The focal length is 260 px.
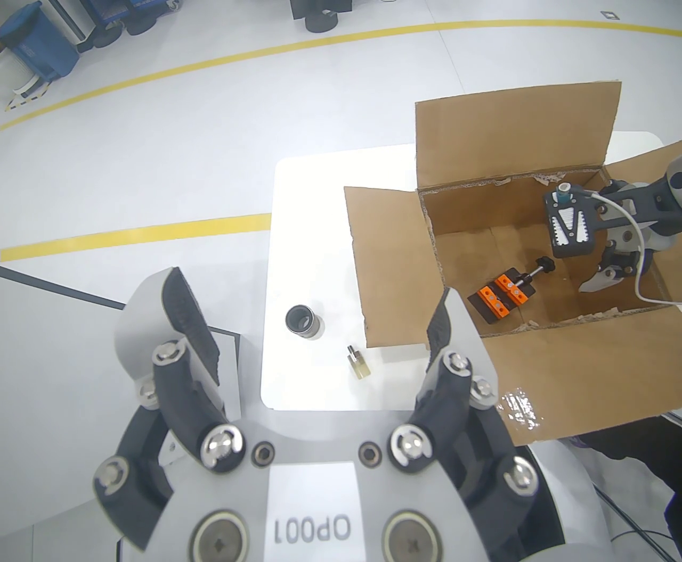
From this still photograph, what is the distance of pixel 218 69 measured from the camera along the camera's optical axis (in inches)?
71.76

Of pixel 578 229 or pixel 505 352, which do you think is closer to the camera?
pixel 578 229

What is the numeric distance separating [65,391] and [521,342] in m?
0.669

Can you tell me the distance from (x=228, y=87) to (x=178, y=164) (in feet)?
2.360

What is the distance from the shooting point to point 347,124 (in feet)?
4.901

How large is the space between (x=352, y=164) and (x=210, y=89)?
70.14 inches

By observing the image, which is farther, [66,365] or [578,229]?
[66,365]

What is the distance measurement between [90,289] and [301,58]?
6.603ft

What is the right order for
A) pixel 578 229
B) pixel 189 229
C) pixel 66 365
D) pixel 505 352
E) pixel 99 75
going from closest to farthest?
pixel 578 229
pixel 505 352
pixel 66 365
pixel 189 229
pixel 99 75

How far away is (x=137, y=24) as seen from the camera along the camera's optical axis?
2.265 m

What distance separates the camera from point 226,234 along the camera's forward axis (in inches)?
51.90

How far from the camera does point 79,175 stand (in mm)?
1606

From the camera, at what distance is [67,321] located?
41.2 centimetres

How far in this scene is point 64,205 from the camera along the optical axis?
1.531m

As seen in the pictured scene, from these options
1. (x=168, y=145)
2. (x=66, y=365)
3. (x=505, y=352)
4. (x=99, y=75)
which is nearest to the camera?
(x=505, y=352)

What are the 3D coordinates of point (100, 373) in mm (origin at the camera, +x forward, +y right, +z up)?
(455, -418, -181)

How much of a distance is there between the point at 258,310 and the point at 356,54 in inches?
73.23

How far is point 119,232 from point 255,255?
84.2 cm

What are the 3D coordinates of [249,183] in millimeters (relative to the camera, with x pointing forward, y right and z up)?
(1421, -415, 526)

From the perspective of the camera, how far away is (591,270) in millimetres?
407

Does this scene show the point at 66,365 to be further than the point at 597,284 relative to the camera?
Yes

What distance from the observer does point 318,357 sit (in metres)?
0.487

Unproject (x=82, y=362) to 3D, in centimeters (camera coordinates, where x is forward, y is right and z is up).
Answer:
(42.2, -42.4, -15.1)
